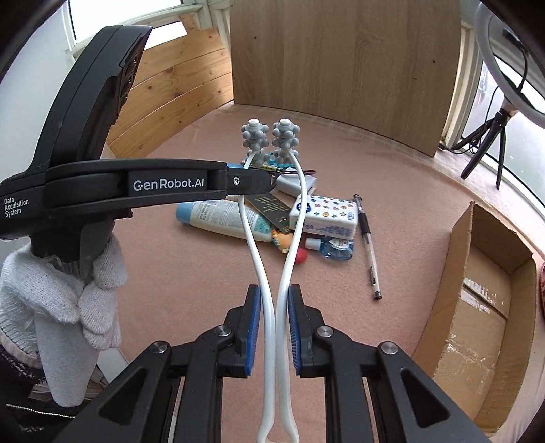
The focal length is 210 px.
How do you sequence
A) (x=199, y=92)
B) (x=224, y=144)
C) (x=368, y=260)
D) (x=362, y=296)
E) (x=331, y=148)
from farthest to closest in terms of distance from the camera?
(x=199, y=92)
(x=224, y=144)
(x=331, y=148)
(x=368, y=260)
(x=362, y=296)

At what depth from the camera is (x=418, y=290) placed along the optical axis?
0.20 metres

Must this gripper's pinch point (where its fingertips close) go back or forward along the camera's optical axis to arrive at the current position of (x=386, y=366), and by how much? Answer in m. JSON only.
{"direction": "back", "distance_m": 0.076}

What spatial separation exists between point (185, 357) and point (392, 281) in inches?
8.81

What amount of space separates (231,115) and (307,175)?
0.34m

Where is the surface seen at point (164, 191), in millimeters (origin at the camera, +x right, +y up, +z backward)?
(-44, 18, -76)

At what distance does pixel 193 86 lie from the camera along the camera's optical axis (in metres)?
0.44

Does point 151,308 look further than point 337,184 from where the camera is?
No

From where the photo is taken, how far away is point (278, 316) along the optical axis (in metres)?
0.11

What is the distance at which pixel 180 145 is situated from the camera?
42.2 centimetres

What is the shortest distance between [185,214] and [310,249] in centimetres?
16.9

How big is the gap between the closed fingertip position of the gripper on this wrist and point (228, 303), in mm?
109

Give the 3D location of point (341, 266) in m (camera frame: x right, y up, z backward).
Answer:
(0.077, -0.034, -0.228)

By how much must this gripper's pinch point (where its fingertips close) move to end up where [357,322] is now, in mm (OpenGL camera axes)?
(86, -52, -62)

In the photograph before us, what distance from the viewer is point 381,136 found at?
0.37m

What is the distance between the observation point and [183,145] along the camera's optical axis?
0.42m

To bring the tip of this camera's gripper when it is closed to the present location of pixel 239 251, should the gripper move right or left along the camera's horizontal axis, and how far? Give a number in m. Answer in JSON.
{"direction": "left", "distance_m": 0.043}

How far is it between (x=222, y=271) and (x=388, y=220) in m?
0.23

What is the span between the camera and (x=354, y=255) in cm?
23.4

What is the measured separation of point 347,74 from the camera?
12.59 inches

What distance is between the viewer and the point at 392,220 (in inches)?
9.95

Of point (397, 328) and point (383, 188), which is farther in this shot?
point (383, 188)

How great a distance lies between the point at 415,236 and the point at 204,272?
0.28 m

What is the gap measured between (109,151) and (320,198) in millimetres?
478

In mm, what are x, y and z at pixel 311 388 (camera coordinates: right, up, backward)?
(36, -146, -161)

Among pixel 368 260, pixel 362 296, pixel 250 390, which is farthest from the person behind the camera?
pixel 368 260

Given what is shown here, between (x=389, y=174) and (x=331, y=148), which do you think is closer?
(x=389, y=174)
